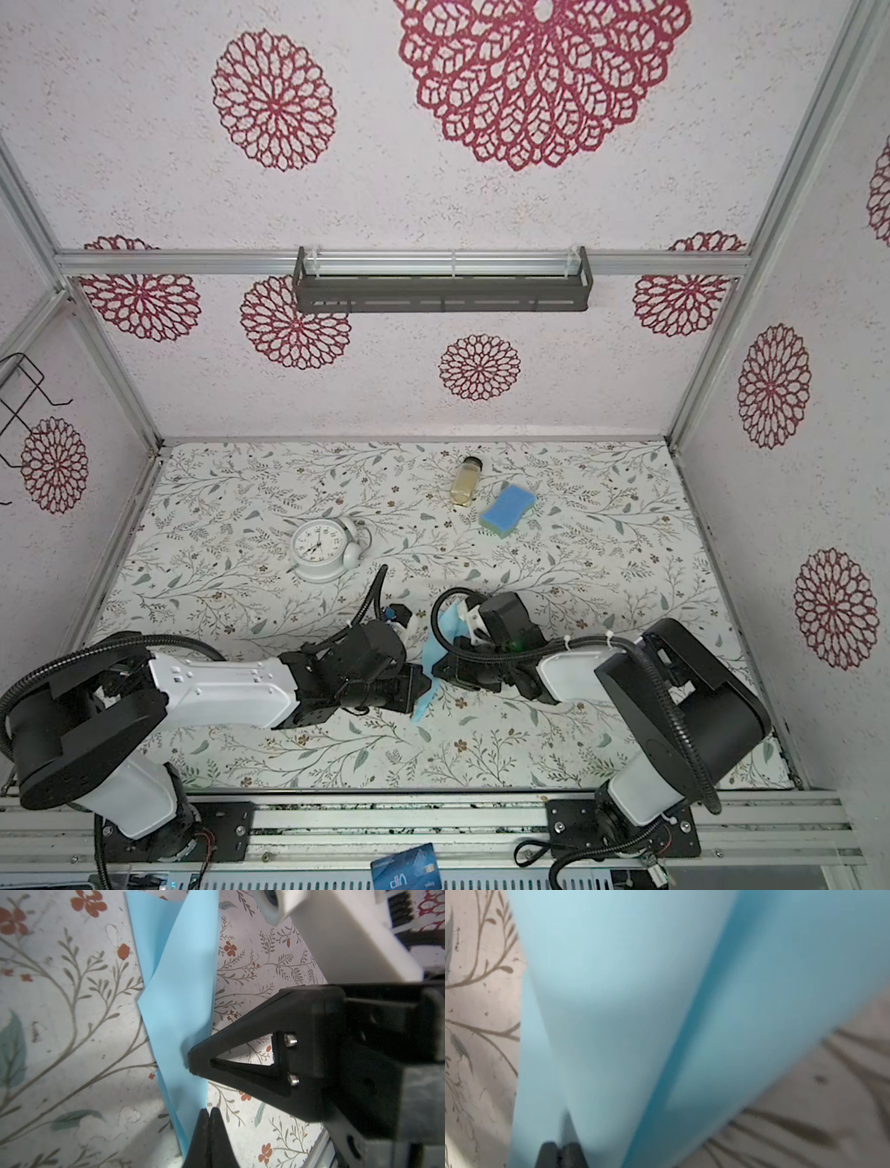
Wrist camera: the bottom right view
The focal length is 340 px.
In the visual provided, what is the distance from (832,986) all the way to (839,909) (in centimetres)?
1.1

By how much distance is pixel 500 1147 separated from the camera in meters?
0.13

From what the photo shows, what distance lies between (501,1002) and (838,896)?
0.304ft

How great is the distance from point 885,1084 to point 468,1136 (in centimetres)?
14.6

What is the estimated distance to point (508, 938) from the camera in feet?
0.31

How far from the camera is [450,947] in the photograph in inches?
4.48

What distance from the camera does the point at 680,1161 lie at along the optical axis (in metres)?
0.08

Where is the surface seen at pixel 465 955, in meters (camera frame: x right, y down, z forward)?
(-0.074, -0.025, 0.109)

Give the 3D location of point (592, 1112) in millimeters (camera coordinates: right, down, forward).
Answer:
(-19, 20, 88)

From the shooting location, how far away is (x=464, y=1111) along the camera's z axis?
137 mm

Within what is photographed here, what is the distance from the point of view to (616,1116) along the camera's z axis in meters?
0.09

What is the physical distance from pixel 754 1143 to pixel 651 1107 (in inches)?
0.81

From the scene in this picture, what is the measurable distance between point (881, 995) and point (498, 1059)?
105mm

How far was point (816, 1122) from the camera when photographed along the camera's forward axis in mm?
66

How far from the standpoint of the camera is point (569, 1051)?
87 millimetres

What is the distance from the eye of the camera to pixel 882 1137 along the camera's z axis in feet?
0.20

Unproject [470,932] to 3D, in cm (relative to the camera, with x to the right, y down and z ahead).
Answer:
(-6.9, -3.1, 10.4)
